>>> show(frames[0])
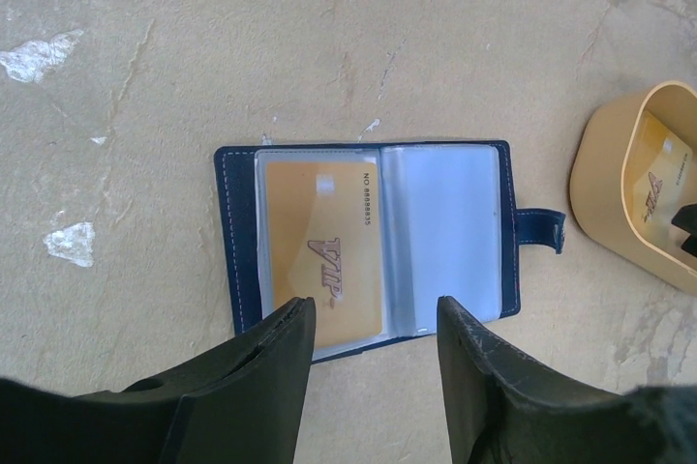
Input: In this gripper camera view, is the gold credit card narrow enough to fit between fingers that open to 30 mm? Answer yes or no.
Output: no
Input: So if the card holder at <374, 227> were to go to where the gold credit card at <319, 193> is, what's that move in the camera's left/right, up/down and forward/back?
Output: 23 mm to the left, 15 mm up and 15 mm back
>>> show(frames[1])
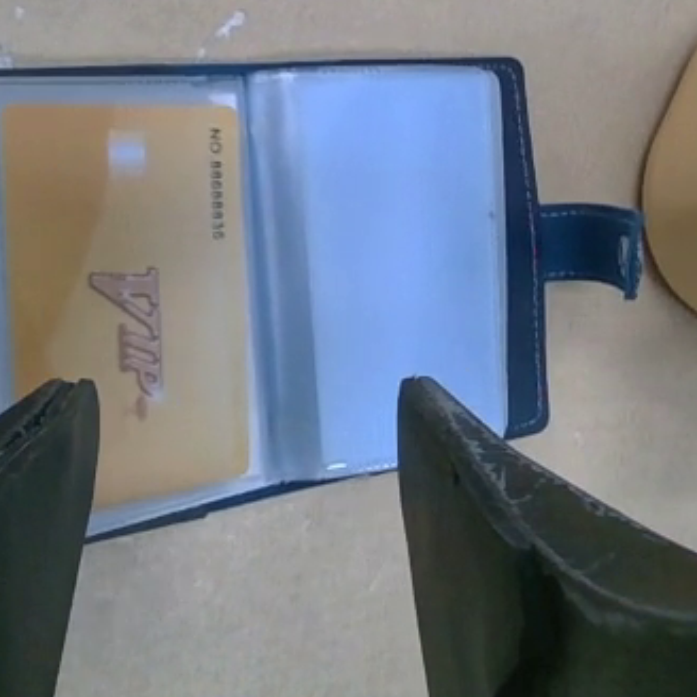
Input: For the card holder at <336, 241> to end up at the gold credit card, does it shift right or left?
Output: left
